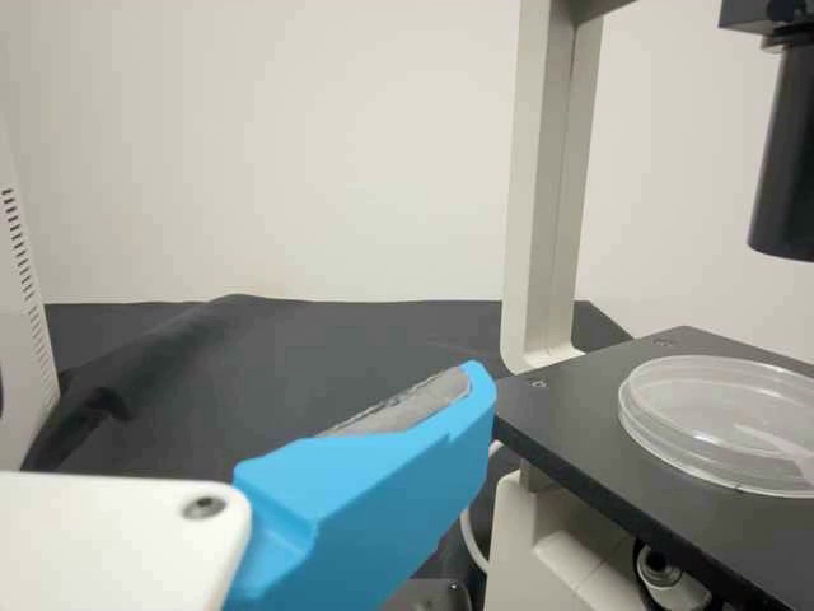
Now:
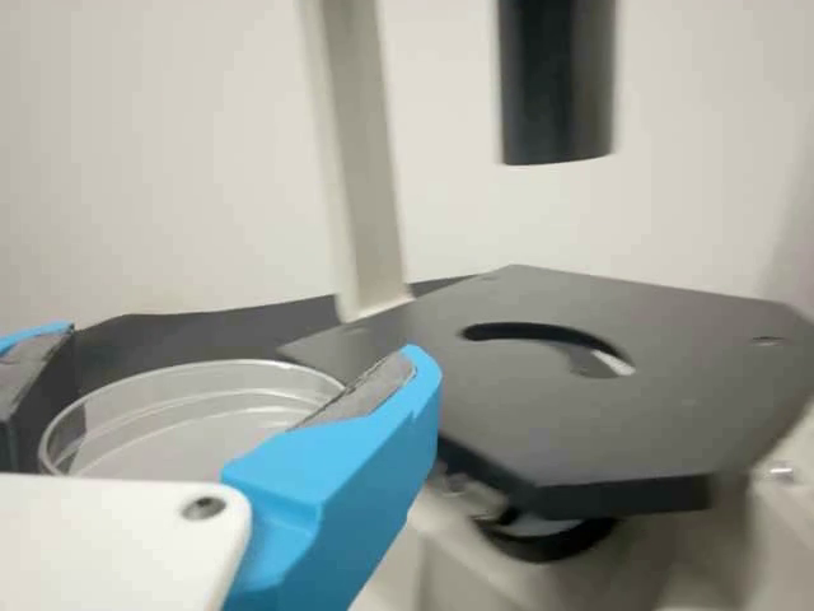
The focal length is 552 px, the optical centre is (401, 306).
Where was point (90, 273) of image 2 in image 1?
[208, 247]
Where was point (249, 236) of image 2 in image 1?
[361, 233]
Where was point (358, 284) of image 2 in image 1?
[525, 325]
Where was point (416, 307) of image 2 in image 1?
[593, 364]
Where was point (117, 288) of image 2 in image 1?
[230, 265]
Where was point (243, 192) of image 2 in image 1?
[362, 191]
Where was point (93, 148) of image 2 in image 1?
[231, 131]
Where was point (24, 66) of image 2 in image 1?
[181, 45]
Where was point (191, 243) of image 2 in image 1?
[305, 233]
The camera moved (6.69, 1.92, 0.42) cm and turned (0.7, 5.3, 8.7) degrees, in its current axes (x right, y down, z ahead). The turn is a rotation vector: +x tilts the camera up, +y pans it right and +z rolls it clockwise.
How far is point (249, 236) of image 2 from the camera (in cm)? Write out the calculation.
Match in image 1: (361, 233)
Lens distortion: small
Corrected for the turn = (361, 233) rotated by (-0.7, -5.3, -8.7) degrees = (299, 250)
Shift in x = 299 - 249 = 50 px
Pixels from centre = 299 - 401 = -102 px
Depth = (focal length * move right - pixels from centre * move ahead) / shift = (552 * 6.69 - (-102) * 0.42) / 50 = (3692.88 - (-42.84)) / 50 = 3735.72 / 50 = 74.7 cm
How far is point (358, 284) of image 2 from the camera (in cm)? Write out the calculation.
Match in image 1: (525, 325)
Lens distortion: small
Corrected for the turn = (525, 325) rotated by (-0.7, -5.3, -8.7) degrees = (474, 317)
Shift in x = 474 - 358 = 116 px
Pixels from centre = 474 - 401 = 73 px
Depth = (focal length * move right - pixels from centre * move ahead) / shift = (552 * 6.69 - 73 * 0.42) / 116 = (3692.88 - 30.66) / 116 = 3662.22 / 116 = 31.6 cm
